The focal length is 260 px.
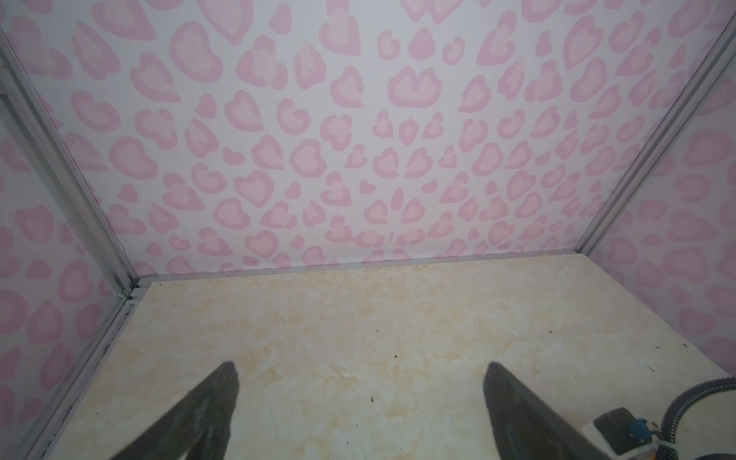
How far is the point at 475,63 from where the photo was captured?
1.521 ft

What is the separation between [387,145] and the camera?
0.517 meters

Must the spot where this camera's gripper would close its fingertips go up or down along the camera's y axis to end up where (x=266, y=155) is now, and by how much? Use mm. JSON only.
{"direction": "up", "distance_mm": 182}

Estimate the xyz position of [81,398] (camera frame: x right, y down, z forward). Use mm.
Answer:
(-416, 237, 385)

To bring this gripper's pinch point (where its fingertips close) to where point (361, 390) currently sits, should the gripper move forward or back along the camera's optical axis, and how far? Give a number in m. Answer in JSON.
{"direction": "forward", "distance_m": 0.323}

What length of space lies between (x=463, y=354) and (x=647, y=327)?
0.437m

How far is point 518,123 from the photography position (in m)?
0.535

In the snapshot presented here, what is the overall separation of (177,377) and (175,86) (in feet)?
1.424

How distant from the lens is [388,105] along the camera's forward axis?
47.8 centimetres

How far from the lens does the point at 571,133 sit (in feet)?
1.861

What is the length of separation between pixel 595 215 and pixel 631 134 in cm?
21.0

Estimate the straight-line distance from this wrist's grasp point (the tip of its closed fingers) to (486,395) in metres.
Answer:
0.047

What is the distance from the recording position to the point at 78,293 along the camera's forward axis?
47.2cm

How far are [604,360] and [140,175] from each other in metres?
0.923

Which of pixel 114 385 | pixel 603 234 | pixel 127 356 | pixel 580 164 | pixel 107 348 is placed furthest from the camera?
pixel 603 234

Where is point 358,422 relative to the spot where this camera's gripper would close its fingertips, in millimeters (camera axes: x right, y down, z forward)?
(2, 217, 289)

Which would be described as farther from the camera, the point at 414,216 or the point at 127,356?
the point at 414,216

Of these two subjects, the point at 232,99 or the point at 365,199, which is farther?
the point at 365,199

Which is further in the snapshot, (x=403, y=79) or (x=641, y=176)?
(x=641, y=176)

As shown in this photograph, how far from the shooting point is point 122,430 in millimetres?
355

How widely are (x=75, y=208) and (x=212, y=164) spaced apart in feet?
0.784

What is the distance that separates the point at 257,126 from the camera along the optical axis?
1.503ft

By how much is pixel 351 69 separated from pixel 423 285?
1.448ft

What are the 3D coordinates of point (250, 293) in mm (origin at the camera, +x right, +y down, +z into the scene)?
(-229, 127, 549)

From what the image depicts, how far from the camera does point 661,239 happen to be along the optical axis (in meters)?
0.614

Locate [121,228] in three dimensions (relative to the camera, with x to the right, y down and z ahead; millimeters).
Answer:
(-475, -3, 517)

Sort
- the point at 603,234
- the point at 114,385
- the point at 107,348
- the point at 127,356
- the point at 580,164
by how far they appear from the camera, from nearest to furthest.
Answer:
1. the point at 114,385
2. the point at 127,356
3. the point at 107,348
4. the point at 580,164
5. the point at 603,234
